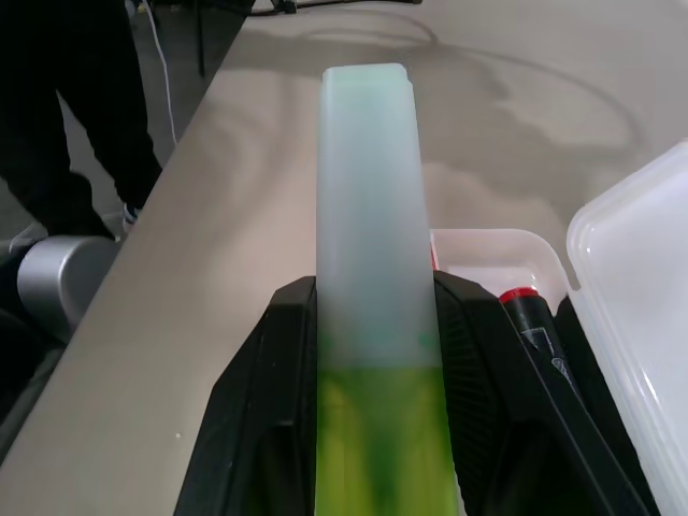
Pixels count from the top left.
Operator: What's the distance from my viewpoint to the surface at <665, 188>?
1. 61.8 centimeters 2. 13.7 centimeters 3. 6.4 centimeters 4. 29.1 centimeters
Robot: 2
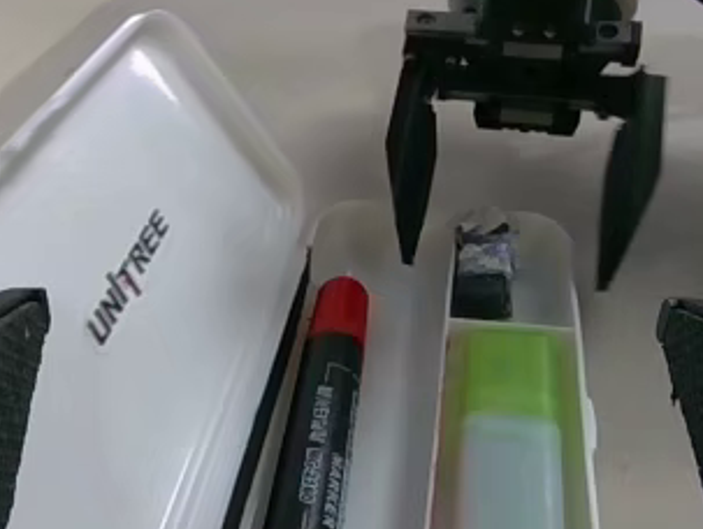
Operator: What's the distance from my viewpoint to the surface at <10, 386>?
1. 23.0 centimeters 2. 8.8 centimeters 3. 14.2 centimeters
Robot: 2
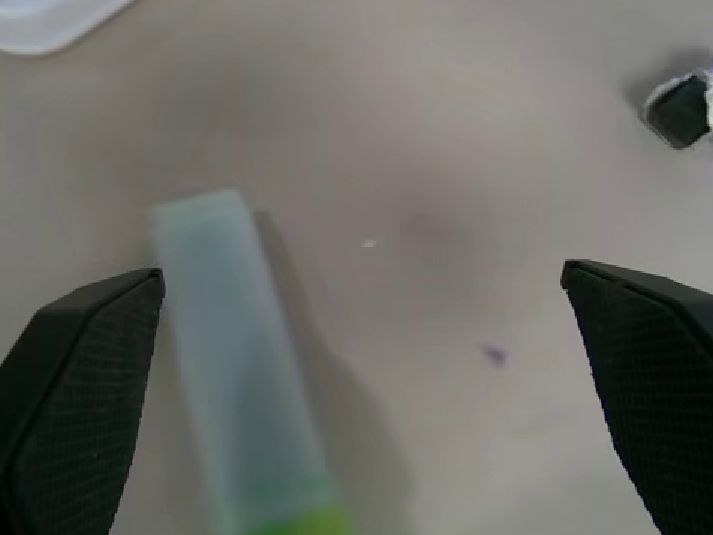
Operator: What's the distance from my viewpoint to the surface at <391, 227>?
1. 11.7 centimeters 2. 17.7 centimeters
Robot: 2
